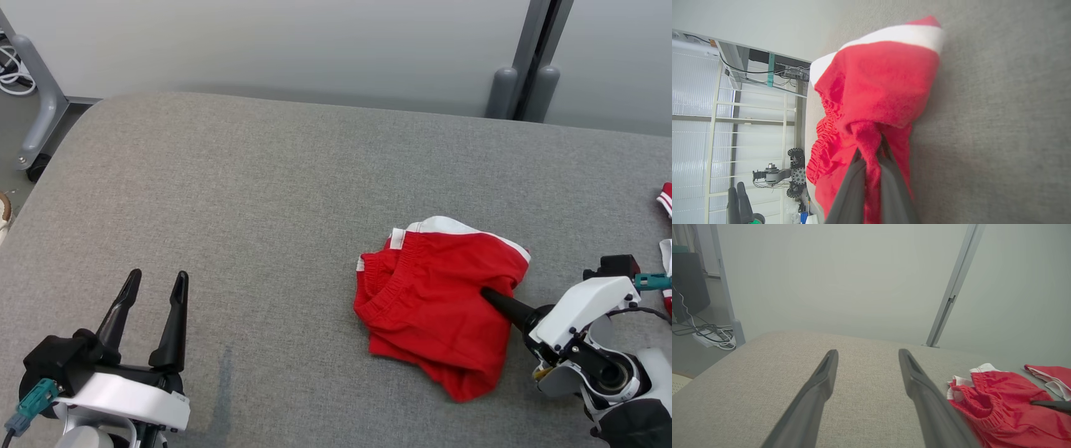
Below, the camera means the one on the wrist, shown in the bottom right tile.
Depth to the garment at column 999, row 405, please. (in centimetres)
The depth is 20.7 cm.

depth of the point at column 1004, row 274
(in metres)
That's 0.654 m.

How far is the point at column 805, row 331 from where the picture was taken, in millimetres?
Around 447 mm.

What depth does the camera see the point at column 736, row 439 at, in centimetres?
I'd estimate 17.0 cm.

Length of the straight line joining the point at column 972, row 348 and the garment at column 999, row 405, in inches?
27.9 in or so.

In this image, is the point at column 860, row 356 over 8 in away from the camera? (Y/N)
Y

